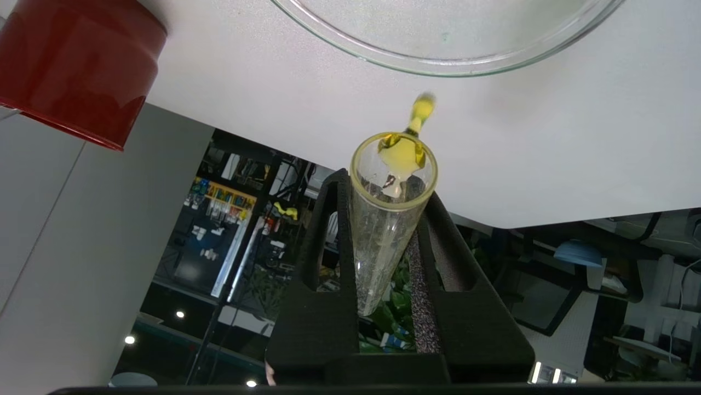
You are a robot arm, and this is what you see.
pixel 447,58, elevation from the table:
3.9 cm
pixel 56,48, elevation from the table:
5.4 cm
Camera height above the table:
10.5 cm
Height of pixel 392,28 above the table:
3.1 cm
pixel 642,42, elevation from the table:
0.0 cm
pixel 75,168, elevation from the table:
12.5 cm
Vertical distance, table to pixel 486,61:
4.1 cm
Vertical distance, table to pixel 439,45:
3.4 cm
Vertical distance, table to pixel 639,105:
0.0 cm
